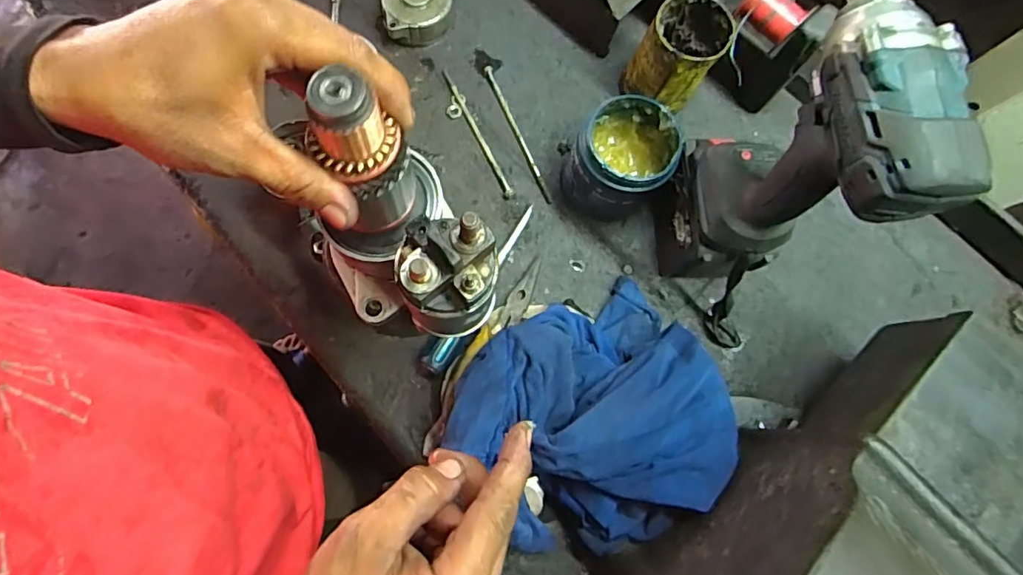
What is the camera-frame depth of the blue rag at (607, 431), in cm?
44.8
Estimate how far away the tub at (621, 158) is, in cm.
52.8
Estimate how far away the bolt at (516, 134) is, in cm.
59.0
